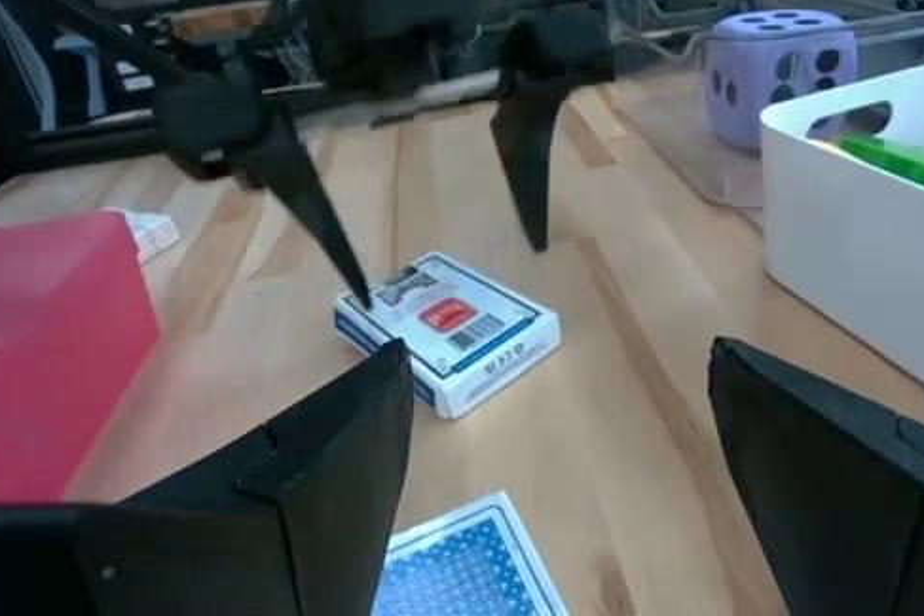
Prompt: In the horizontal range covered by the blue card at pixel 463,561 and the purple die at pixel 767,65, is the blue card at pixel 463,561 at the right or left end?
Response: left

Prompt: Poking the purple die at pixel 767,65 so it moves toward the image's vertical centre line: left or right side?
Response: right

